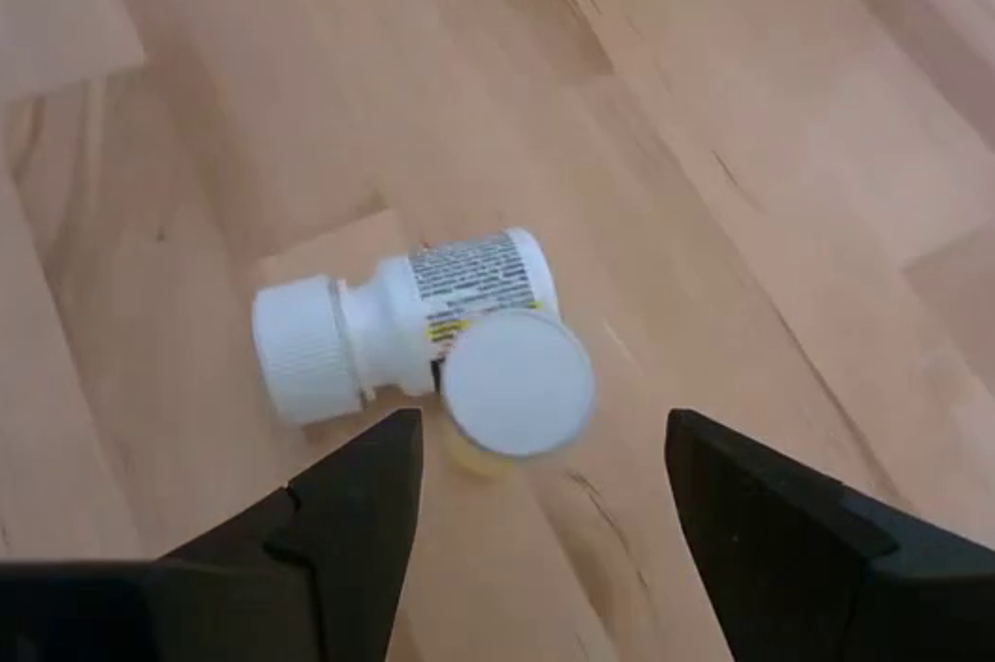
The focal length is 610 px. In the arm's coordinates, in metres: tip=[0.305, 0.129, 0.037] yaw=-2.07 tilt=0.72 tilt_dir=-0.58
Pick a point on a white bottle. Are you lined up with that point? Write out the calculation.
White bottle: pixel (397, 322)
Going straight down, the gripper lands at: (552, 429)
Offset right in the image ≈ -0.031 m
Offset up in the image ≈ 0.028 m
Image right, in the arm's axes = (cos(yaw), sin(yaw)) = (cos(-2.07), sin(-2.07)) = (-0.479, -0.878)
Image up, in the arm's axes = (-sin(yaw), cos(yaw)) = (0.878, -0.479)
Move = offset right × image right + offset up × image up = -0.031 × (-0.479, -0.878) + 0.028 × (0.878, -0.479) = (0.039, 0.014) m
New position = tip + move = (0.305, 0.129) + (0.039, 0.014) = (0.344, 0.143) m
Length of the move = √(0.039² + 0.014²) = 0.041 m
Lined up (within 0.02 m)? 0.041 ≥ 0.02, so no
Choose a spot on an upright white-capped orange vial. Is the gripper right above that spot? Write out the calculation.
Upright white-capped orange vial: pixel (514, 384)
Going straight down, the gripper lands at: (552, 429)
Offset right in the image ≈ -0.008 m
Offset up in the image ≈ 0.006 m
Image right, in the arm's axes = (cos(yaw), sin(yaw)) = (cos(-2.07), sin(-2.07)) = (-0.479, -0.878)
Image up, in the arm's axes = (-sin(yaw), cos(yaw)) = (0.878, -0.479)
Move = offset right × image right + offset up × image up = -0.008 × (-0.479, -0.878) + 0.006 × (0.878, -0.479) = (0.009, 0.004) m
New position = tip + move = (0.305, 0.129) + (0.009, 0.004) = (0.314, 0.133) m
Length of the move = √(0.009² + 0.004²) = 0.010 m
Lined up (within 0.02 m)? 0.010 < 0.02, so yes
